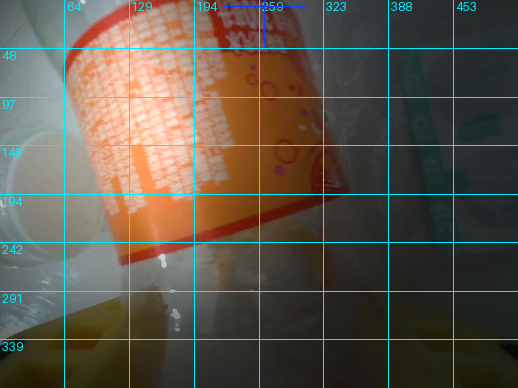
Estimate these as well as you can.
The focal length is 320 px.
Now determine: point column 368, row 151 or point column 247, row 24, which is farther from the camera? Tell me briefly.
Point column 368, row 151, by depth.
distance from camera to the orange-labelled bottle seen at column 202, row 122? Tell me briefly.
About 5.9 centimetres from the camera.
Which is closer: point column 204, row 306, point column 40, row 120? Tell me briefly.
Point column 204, row 306 sits closer.
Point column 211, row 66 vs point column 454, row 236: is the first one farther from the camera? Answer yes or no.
No.
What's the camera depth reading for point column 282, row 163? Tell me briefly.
Its depth is about 6.2 centimetres.
